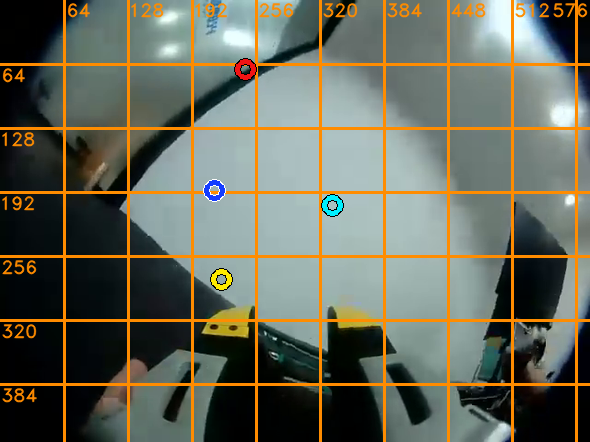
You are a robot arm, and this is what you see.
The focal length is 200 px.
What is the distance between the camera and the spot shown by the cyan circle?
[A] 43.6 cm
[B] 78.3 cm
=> B
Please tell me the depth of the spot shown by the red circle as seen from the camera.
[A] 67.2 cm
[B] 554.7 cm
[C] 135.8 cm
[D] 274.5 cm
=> A
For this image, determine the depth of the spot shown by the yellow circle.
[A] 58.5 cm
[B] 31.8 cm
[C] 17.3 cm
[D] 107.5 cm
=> A
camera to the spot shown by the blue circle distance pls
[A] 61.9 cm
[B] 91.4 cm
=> A
